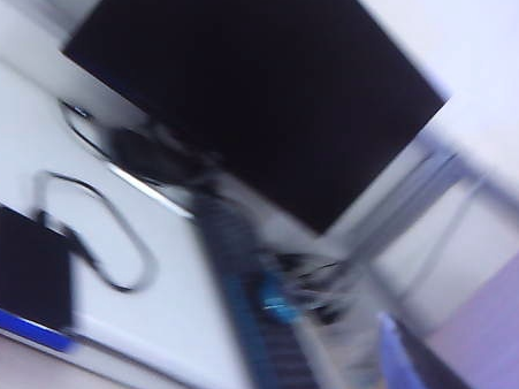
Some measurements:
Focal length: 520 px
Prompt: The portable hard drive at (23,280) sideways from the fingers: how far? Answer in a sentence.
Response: The lateral shift required before the jaws line up with the portable hard drive at (23,280) is 14.1 centimetres left.

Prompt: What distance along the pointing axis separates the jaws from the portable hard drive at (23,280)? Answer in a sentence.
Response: Looking down the gripper's axis, the fingertips are behind the portable hard drive at (23,280) by 20.7 centimetres.

